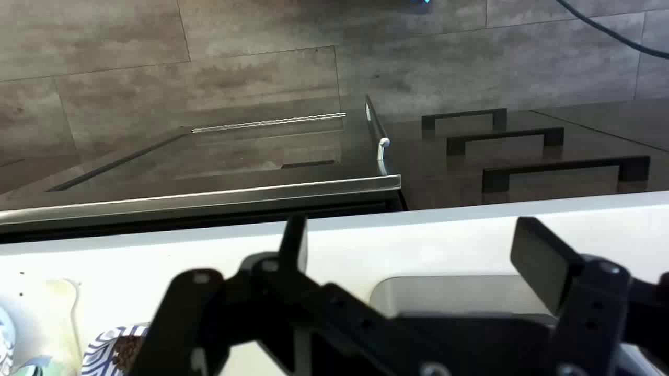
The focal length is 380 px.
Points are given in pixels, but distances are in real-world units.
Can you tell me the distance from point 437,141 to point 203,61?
0.785 m

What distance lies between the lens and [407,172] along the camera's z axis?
0.661 m

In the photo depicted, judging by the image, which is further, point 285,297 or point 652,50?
point 652,50

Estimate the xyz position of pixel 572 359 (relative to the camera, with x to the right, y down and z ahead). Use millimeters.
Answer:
(44, 32, 72)

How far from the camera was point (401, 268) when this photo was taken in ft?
1.463

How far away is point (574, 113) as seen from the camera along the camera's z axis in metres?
1.015

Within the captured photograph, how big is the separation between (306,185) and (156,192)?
0.202 metres

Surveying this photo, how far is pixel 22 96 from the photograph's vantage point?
1.256 m

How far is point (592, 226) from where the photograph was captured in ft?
1.378

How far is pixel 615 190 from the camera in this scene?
50.8 centimetres

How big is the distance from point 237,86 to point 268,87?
0.103 metres

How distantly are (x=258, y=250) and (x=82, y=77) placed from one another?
115.1 cm

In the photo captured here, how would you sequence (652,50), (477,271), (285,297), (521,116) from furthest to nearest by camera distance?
(652,50) → (521,116) → (477,271) → (285,297)

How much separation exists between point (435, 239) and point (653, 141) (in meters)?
0.528

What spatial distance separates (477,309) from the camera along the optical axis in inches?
15.05

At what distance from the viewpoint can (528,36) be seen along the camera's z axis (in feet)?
3.709

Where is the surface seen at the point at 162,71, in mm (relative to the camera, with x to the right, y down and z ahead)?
(-556, -375, 1218)

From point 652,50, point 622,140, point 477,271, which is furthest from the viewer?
point 652,50

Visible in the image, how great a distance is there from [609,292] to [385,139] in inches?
15.70

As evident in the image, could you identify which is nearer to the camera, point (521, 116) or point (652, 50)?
point (521, 116)

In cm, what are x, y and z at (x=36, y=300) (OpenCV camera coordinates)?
(-37.1, 13.6, 47.3)

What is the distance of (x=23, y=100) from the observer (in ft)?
4.133

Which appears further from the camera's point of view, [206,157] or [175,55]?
[175,55]
